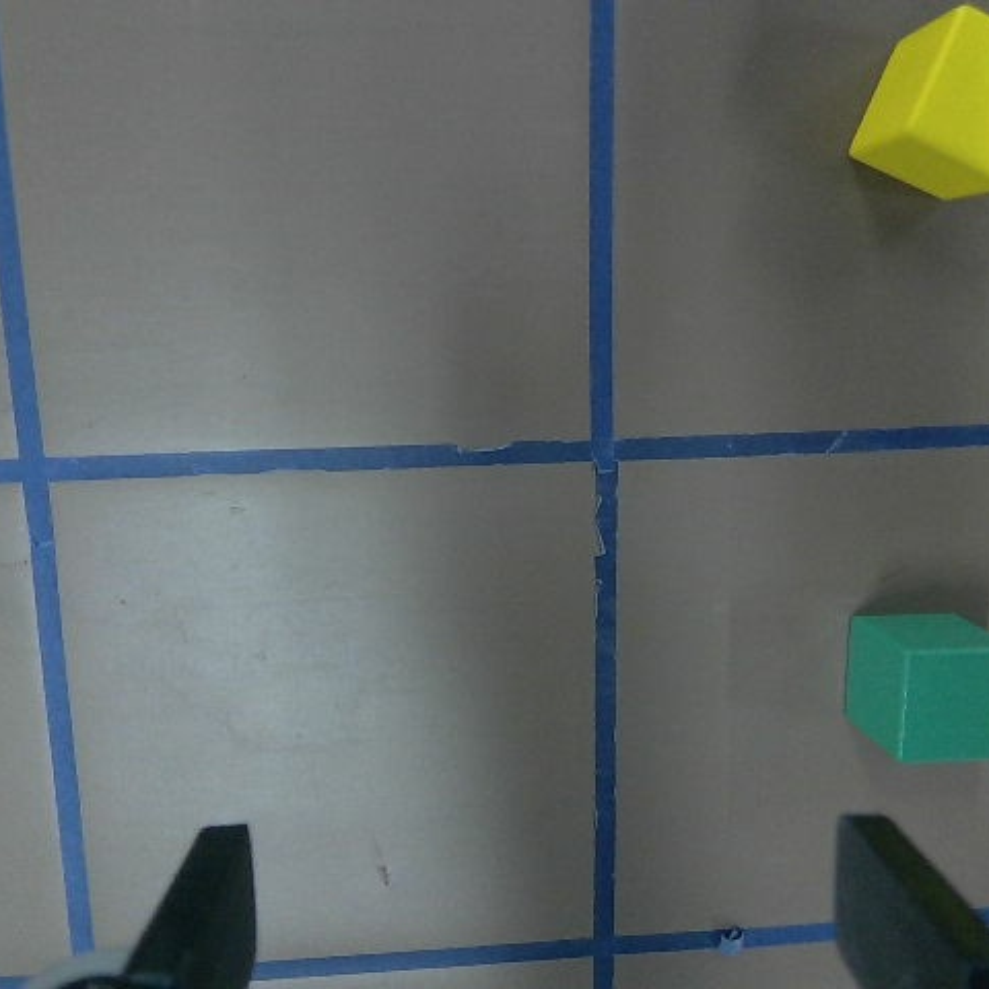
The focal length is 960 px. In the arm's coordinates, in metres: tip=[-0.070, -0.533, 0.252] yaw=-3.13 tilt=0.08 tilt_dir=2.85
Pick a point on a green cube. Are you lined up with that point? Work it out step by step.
Green cube: pixel (930, 685)
Where the gripper would land: (449, 549)
Gap right in the picture ≈ 0.192 m
Gap up in the picture ≈ -0.054 m
Picture right, in the arm's axes = (cos(yaw), sin(yaw)) = (cos(-3.13), sin(-3.13)) = (-1.000, -0.012)
Picture up, in the arm's axes = (-sin(yaw), cos(yaw)) = (0.012, -1.000)
Move = gap right × picture right + gap up × picture up = 0.192 × (-1.000, -0.012) + (-0.054) × (0.012, -1.000) = (-0.193, 0.052) m
Target = tip + move = (-0.070, -0.533) + (-0.193, 0.052) = (-0.263, -0.481) m
Length of the move = √((-0.193)² + 0.052²) = 0.200 m
Lined up (within 0.02 m)? 0.200 ≥ 0.02, so no
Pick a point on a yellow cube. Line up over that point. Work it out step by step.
Yellow cube: pixel (963, 101)
Where the gripper would land: (449, 549)
Gap right in the picture ≈ 0.189 m
Gap up in the picture ≈ 0.172 m
Picture right, in the arm's axes = (cos(yaw), sin(yaw)) = (cos(-3.13), sin(-3.13)) = (-1.000, -0.012)
Picture up, in the arm's axes = (-sin(yaw), cos(yaw)) = (0.012, -1.000)
Move = gap right × picture right + gap up × picture up = 0.189 × (-1.000, -0.012) + 0.172 × (0.012, -1.000) = (-0.187, -0.174) m
Target = tip + move = (-0.070, -0.533) + (-0.187, -0.174) = (-0.257, -0.707) m
Length of the move = √((-0.187)² + (-0.174)²) = 0.255 m
Lined up already (within 0.02 m)? 0.255 ≥ 0.02, so no
